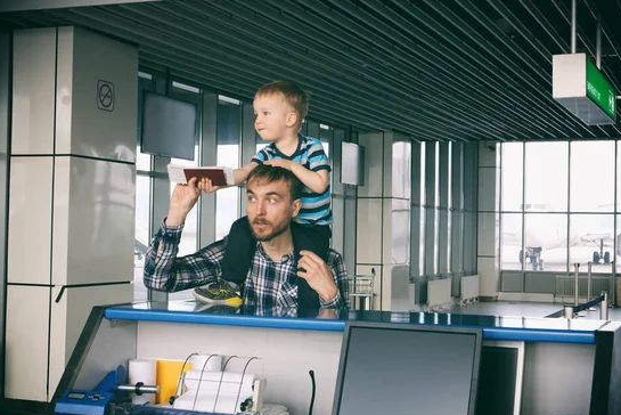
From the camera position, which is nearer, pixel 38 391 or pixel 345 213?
pixel 38 391

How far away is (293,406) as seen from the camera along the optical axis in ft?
11.4

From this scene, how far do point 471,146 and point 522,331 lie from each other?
73.6 feet

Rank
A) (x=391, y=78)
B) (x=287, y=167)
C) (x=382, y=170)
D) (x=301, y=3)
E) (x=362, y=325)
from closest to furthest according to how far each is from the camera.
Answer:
(x=362, y=325) < (x=287, y=167) < (x=301, y=3) < (x=391, y=78) < (x=382, y=170)

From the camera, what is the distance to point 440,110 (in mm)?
14482

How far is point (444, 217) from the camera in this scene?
23.1 meters

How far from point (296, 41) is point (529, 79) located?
4.14 m

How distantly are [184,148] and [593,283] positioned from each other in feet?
54.5

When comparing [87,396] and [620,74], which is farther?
[620,74]

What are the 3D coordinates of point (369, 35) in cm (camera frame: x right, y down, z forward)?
(62, -180, 896)

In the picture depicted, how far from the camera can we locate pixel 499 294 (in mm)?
25009

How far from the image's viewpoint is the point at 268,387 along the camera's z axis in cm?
352

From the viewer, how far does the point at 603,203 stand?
24163 millimetres

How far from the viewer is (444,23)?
28.9ft

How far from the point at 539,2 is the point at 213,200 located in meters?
5.38

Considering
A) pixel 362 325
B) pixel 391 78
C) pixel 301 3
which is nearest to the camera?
pixel 362 325

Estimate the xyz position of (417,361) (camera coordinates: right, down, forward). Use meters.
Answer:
(0.37, 0.53, 2.93)

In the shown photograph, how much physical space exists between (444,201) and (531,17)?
45.9 ft

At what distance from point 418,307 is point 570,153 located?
767 cm

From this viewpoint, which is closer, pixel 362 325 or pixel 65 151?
pixel 362 325

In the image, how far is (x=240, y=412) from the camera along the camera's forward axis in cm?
313

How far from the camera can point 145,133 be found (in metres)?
9.37

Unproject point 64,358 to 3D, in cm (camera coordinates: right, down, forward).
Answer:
(-230, 141, 803)
